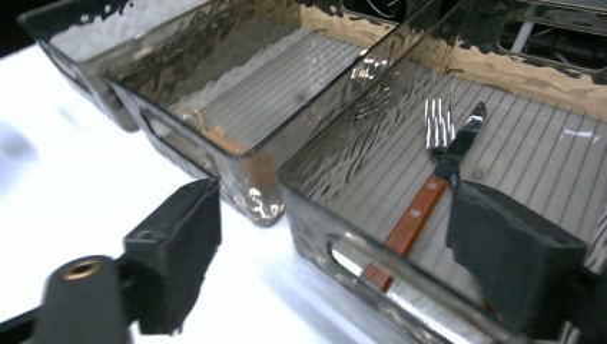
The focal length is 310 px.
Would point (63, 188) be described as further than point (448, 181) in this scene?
Yes

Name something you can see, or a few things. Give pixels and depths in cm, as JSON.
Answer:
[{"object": "wooden-handled knife", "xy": [421, 211], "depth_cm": 20.5}, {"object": "fork", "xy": [437, 125], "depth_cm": 26.8}]

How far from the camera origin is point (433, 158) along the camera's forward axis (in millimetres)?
246

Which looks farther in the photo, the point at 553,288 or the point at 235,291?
the point at 235,291

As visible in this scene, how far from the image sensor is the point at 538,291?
0.064 metres

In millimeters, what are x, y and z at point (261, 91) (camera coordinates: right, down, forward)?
(-44, -84, 323)

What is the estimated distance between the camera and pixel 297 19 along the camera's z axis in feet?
1.204

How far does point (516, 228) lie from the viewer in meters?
0.070

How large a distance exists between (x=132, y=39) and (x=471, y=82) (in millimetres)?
311

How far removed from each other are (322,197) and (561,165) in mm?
182

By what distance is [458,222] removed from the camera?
92mm

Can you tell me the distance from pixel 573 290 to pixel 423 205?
0.148 metres

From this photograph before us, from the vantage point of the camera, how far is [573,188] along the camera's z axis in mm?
217

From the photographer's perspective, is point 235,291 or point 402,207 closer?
point 235,291

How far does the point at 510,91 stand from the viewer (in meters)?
0.288

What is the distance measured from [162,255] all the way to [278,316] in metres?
0.139

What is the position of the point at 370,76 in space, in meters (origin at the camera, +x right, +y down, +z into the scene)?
(0.049, -0.070, 0.230)

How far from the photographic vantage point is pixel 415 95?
269mm
